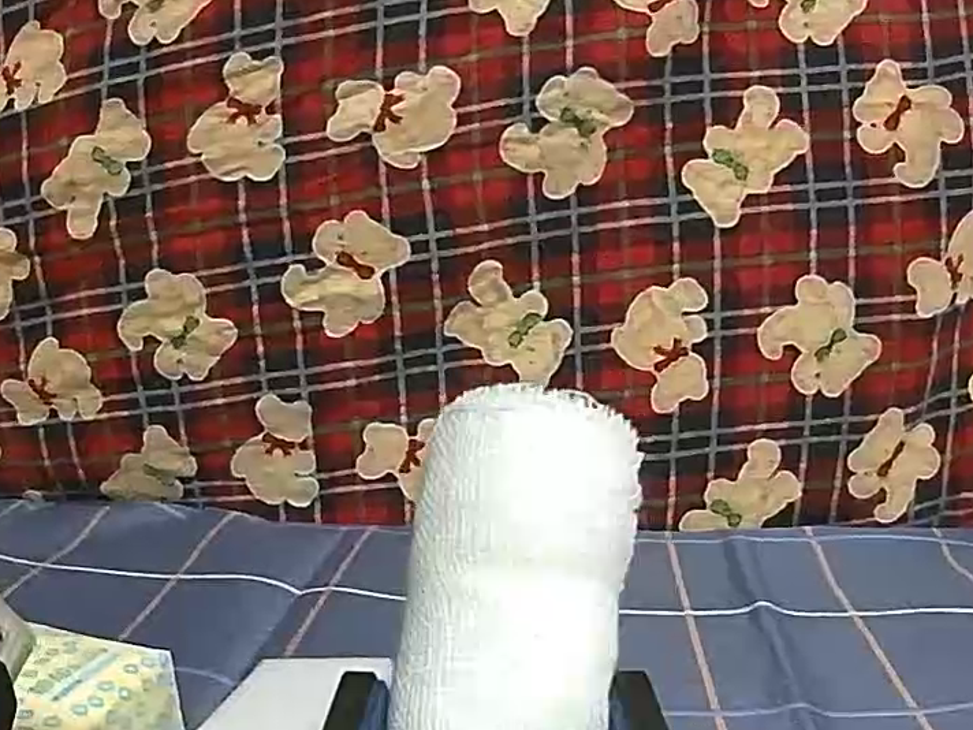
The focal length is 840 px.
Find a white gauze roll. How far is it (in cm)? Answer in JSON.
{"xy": [513, 674], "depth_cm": 10.7}
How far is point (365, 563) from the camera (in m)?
0.455
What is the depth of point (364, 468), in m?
0.520
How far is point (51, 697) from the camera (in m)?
0.217
